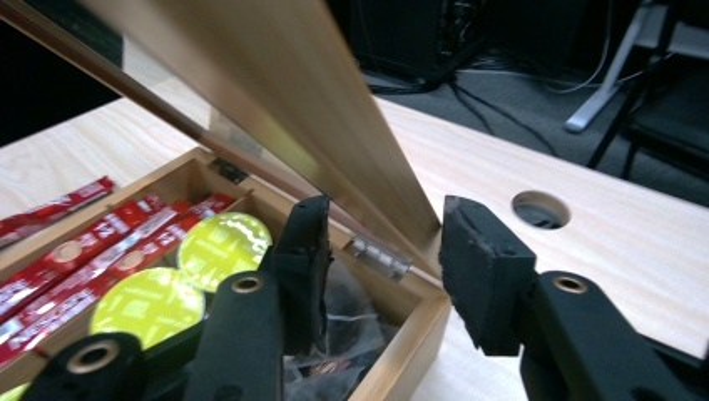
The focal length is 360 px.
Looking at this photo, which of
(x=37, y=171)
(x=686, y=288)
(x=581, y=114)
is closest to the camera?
(x=686, y=288)

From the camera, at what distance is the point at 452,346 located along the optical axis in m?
0.244

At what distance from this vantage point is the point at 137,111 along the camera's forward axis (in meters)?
0.490

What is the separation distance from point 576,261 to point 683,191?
1.324 metres

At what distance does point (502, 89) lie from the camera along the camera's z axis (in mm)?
1757

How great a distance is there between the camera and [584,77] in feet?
5.733

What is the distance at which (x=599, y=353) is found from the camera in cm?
4.9

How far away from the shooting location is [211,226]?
0.224 m

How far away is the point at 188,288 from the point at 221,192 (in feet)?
0.327

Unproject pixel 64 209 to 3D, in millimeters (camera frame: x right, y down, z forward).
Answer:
(-273, 9, 340)

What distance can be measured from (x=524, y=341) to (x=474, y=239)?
0.021 metres

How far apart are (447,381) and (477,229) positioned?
0.187 metres

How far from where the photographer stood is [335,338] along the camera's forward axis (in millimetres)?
186

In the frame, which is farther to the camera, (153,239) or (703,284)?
(703,284)

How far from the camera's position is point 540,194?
0.346m

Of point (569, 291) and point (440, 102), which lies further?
point (440, 102)

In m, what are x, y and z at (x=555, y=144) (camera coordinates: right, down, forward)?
(0.797, -0.219, 1.426)
